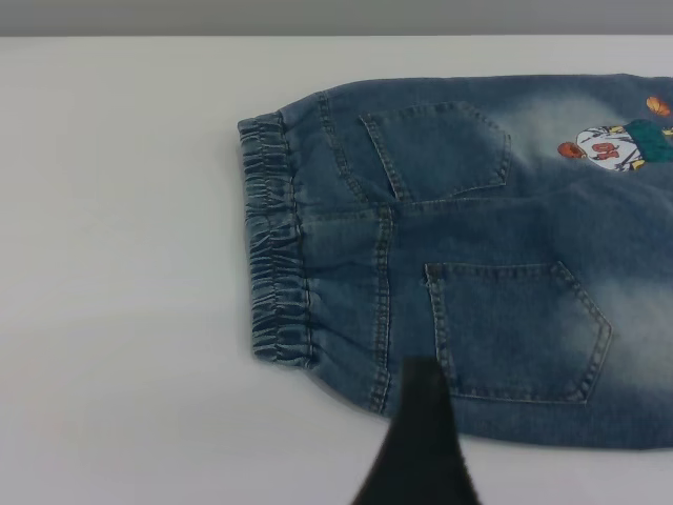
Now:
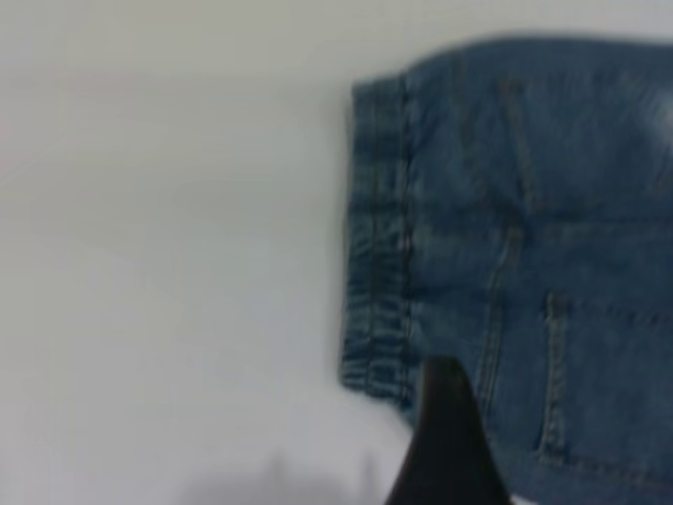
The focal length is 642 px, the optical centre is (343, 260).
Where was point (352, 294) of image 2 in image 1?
[256, 278]
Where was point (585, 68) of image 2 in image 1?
[428, 102]
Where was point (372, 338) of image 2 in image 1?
[277, 310]
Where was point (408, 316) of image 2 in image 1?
[307, 290]
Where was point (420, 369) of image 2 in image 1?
[322, 330]
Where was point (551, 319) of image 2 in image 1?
[430, 283]
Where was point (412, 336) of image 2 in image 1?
[312, 305]
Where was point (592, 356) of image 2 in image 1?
[469, 306]
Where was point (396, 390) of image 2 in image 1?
[304, 350]
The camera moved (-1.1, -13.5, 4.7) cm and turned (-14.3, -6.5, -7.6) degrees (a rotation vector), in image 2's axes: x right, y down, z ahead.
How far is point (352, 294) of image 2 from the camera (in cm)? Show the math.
In image 1: (256, 278)
Lens distortion: small
Corrected for the turn = (256, 278) rotated by (14.3, 6.5, 7.6) degrees = (337, 109)
Disparity in y = 109 - 294 = -185 px
Pixels from centre = 109 - 260 = -151 px
Depth = (focal length × move down - pixels from centre × move ahead) / disparity = (642 × (-13.5) - (-151) × 4.7) / (-185) = (-8667 - (-709.7)) / (-185) = -7957.3 / (-185) = 43.0 cm
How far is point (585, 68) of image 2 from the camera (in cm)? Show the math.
In image 1: (428, 102)
Lens distortion: small
Corrected for the turn = (428, 102) rotated by (14.3, 6.5, 7.6) degrees = (551, -69)
Disparity in y = -69 - 68 = -137 px
Pixels from centre = -69 - 260 = -329 px
Depth = (focal length × move down - pixels from centre × move ahead) / disparity = (642 × (-13.5) - (-329) × 4.7) / (-137) = (-8667 - (-1546.3)) / (-137) = -7120.7 / (-137) = 52.0 cm
